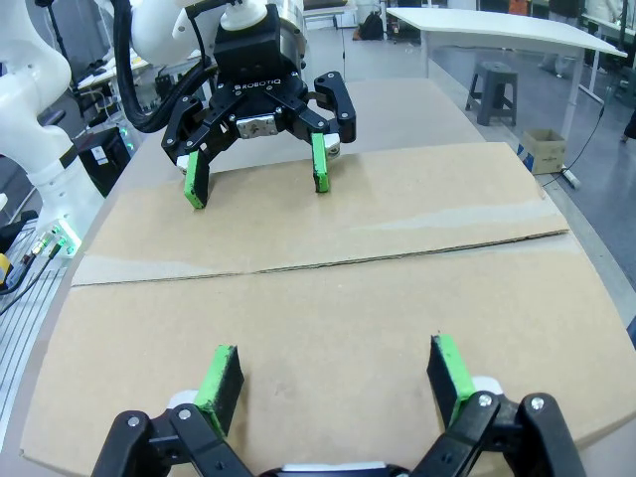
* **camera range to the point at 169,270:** 216 mm
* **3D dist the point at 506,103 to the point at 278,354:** 2659 mm
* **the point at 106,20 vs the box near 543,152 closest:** The box near 543,152
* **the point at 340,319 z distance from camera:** 178 mm
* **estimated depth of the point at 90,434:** 130 mm
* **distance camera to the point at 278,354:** 167 mm
